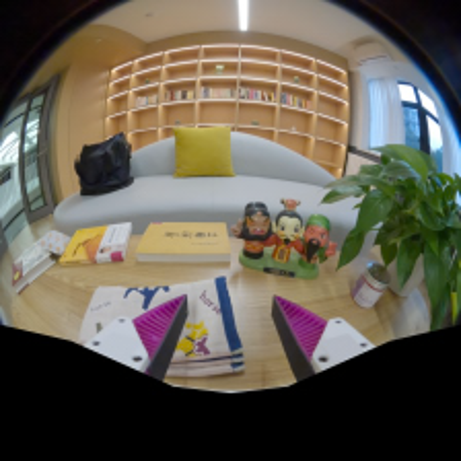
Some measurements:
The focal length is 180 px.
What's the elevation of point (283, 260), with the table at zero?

Point (283, 260) is 0.7 inches above the table.

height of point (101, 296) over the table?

Point (101, 296) is 0.9 inches above the table.

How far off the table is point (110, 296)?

Measured up from the table, point (110, 296) is at 0.9 inches.

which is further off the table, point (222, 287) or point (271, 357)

Of point (222, 287) and point (271, 357), point (222, 287) is higher.

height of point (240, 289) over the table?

Point (240, 289) is 0.0 inches above the table.

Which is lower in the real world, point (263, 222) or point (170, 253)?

Of point (263, 222) and point (170, 253), point (170, 253) is lower.

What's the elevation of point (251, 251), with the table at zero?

Relative to the table, the height of point (251, 251) is 1.2 inches.

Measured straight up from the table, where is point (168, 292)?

Point (168, 292) is 1.4 inches above the table.

